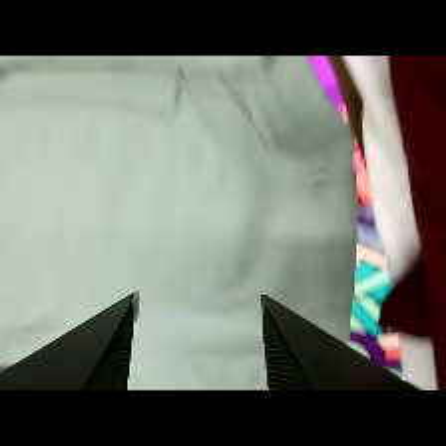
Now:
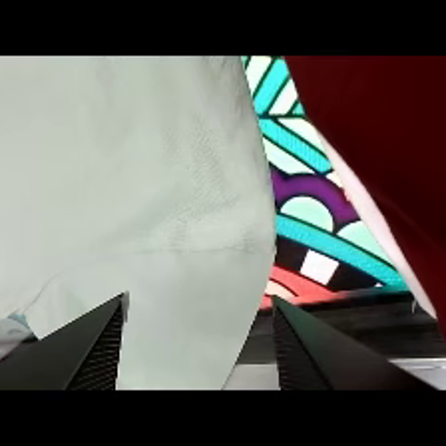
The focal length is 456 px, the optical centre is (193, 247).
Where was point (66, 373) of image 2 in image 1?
on the gripper
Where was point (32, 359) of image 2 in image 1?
on the gripper
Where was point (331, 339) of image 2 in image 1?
on the gripper
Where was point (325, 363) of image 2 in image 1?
on the gripper
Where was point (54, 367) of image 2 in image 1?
on the gripper
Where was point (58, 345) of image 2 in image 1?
on the gripper
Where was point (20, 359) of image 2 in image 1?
on the gripper
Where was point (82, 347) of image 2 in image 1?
on the gripper
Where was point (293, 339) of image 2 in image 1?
on the gripper
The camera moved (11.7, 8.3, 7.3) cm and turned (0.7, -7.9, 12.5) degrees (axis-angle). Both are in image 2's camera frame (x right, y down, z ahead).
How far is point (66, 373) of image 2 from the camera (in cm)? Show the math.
Same point in image 1: it moves with the camera, so can't triangulate
Depth by eye: about 11.1 cm
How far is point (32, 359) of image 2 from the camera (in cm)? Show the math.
Same point in image 1: it moves with the camera, so can't triangulate
Depth by eye: about 11.3 cm
